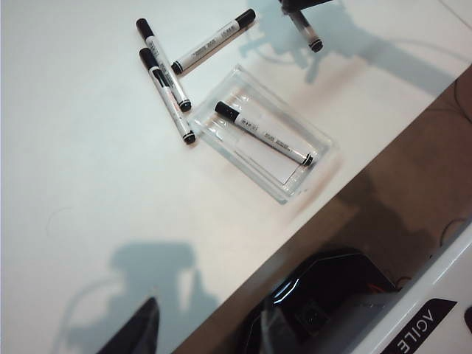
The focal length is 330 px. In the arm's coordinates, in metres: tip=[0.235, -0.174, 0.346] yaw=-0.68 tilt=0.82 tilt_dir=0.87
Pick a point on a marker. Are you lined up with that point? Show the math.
Marker: at (159, 80)
Spot straight below the gripper: (226, 293)
Offset right in the picture ~ -0.098 m
Offset up in the picture ~ 0.266 m
Picture right, in the arm's axes = (cos(yaw), sin(yaw)) = (cos(-0.68), sin(-0.68)) = (0.778, -0.629)
Picture up, in the arm's axes = (-sin(yaw), cos(yaw)) = (0.629, 0.778)
Move = offset right * picture right + offset up * picture up = -0.098 * (0.778, -0.629) + 0.266 * (0.629, 0.778) = (0.091, 0.269) m
Goal = tip + move = (0.235, -0.174) + (0.091, 0.269) = (0.326, 0.095) m
Distance to move = sqrt(0.091**2 + 0.269**2) = 0.284 m
Lined up (within 0.02 m)? 0.284 >= 0.02, so no
